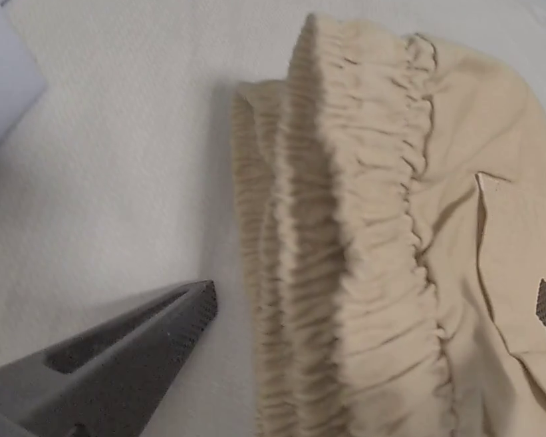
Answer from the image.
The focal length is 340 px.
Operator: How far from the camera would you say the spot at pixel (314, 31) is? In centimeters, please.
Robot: 6.8 centimeters
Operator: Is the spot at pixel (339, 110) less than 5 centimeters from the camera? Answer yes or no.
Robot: no
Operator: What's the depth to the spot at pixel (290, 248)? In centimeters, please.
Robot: 7.3 centimeters
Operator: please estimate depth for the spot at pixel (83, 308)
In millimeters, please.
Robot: 87 millimeters
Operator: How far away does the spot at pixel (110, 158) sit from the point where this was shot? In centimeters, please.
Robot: 10.0 centimeters
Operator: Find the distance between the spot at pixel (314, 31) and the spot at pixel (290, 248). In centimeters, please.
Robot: 4.7 centimeters
